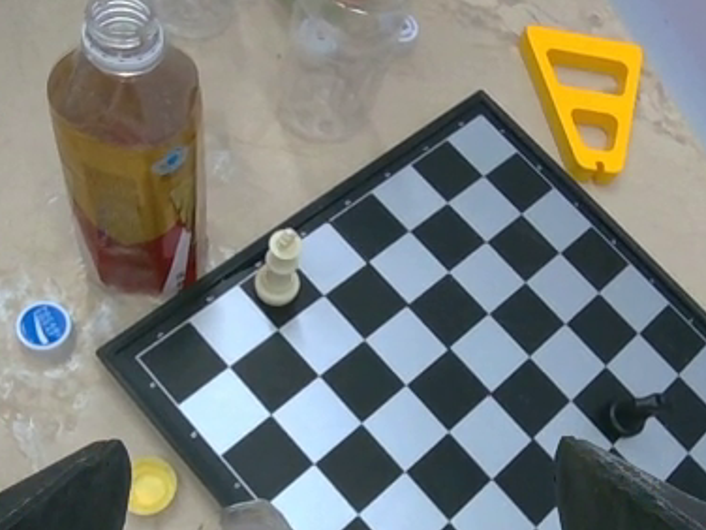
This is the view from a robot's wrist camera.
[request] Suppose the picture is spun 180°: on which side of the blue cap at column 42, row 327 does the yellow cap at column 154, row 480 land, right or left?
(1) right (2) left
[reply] 2
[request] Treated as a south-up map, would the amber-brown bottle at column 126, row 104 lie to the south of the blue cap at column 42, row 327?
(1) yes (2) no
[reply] 1
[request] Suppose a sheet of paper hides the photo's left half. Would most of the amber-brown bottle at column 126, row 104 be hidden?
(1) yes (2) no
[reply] 1
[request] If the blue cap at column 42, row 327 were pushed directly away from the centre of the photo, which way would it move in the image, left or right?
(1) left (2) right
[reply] 1
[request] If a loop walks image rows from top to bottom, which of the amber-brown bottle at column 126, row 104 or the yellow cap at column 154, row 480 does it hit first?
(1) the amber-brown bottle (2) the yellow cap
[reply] 1
